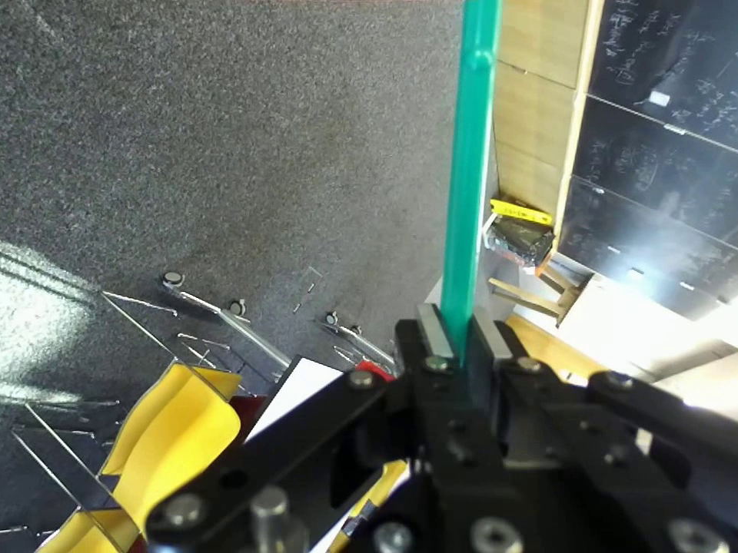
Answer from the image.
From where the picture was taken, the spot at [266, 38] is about 1.90 m away.
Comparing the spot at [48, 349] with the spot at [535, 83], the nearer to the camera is the spot at [48, 349].
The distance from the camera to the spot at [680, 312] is 5.87 m.
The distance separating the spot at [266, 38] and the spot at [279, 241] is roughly 1.02 m.
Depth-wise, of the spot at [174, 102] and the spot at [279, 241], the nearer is the spot at [174, 102].
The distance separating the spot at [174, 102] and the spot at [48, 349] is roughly 0.97 m.
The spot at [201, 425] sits 1.59 m from the camera.
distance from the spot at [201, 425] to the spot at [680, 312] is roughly 5.79 m
